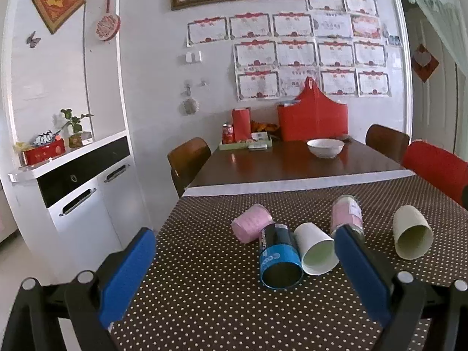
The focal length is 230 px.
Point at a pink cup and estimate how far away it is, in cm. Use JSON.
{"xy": [246, 227], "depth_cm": 44.6}
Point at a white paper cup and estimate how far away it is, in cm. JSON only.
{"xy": [319, 259], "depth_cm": 35.9}
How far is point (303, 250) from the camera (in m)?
0.349
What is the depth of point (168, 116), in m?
1.514
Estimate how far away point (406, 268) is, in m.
0.308
